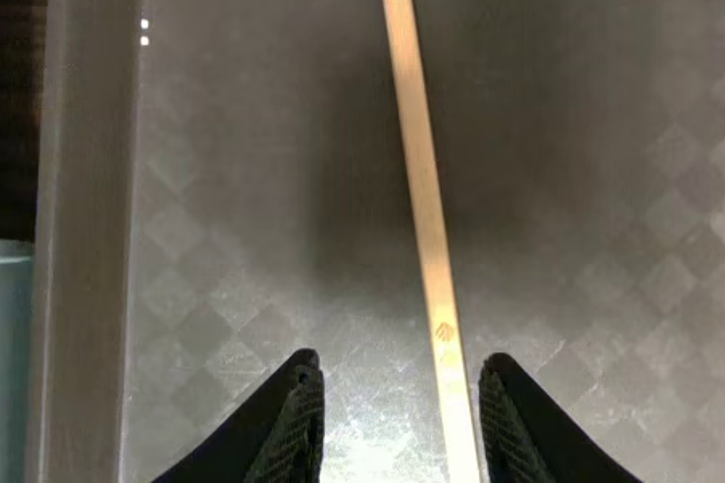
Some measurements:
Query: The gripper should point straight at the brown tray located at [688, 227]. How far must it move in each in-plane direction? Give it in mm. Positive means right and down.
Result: (+78, -2)
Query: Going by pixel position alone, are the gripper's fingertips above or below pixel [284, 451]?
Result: Above
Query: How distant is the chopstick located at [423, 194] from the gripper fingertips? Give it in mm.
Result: 55
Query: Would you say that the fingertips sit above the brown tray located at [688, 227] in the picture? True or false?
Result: False
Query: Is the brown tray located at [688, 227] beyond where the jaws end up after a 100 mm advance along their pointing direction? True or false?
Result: False
